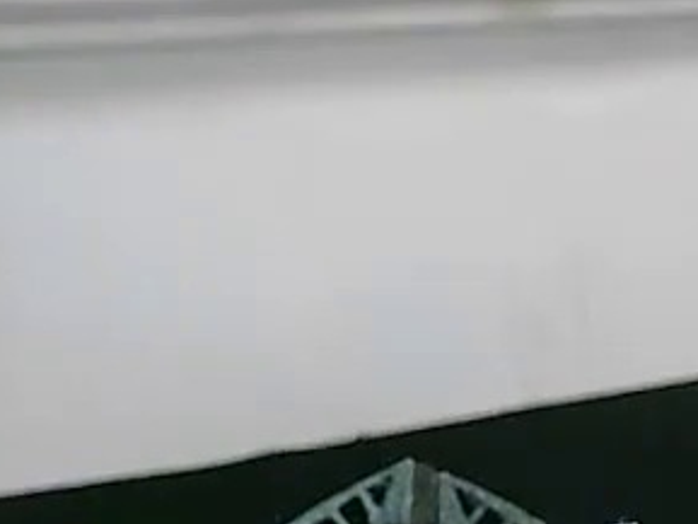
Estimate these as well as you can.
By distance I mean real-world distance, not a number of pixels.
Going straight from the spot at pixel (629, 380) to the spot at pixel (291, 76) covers 26.6 centimetres.
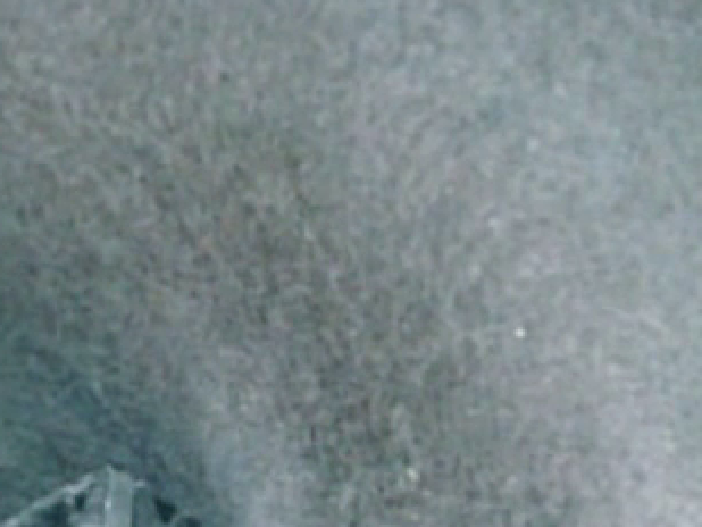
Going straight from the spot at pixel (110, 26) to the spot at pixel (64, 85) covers 0.9 centimetres.
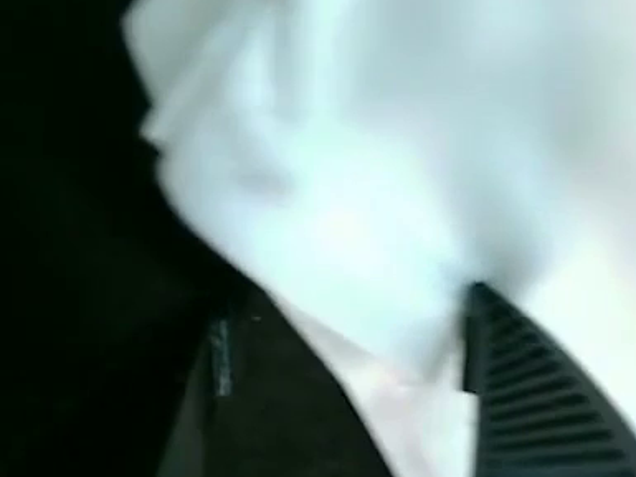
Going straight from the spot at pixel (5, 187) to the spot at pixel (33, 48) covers 2.3 centimetres.
